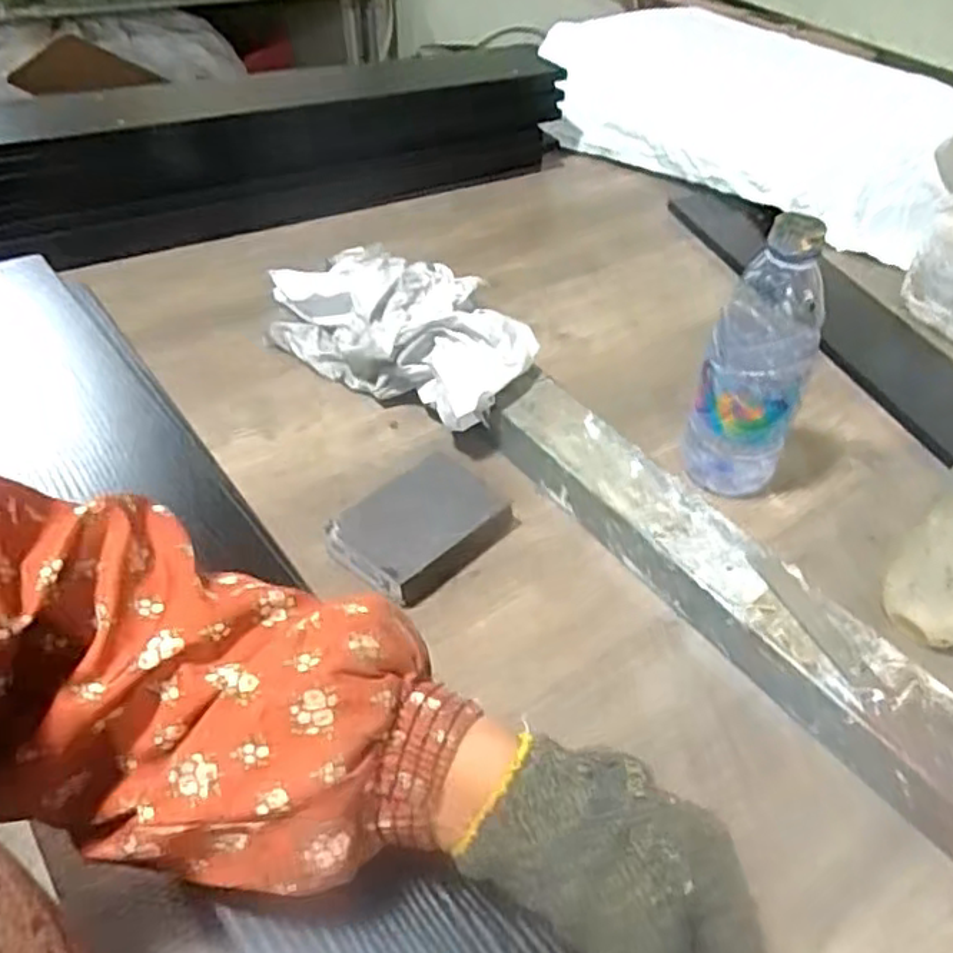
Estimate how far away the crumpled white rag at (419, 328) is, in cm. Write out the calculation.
Edges: (269, 271), (523, 375)
Actual span ≈ 21.1 cm
Apparent span = √((523 − 269)² + (375 − 271)²) = 274 px
Focal length ≈ 820 px
Depth = focal length × actual span / apparent span = 820 × 21.1 / 274 = 63.1 cm
